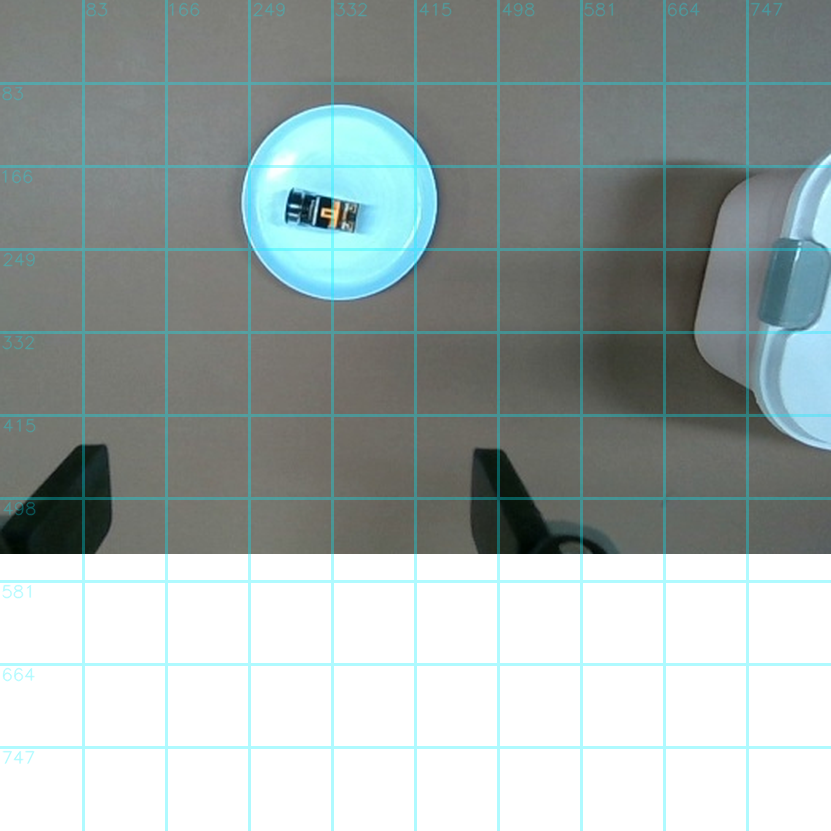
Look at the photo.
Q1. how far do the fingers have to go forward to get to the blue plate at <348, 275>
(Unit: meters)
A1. 0.446 meters

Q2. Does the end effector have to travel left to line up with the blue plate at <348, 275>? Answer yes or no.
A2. no

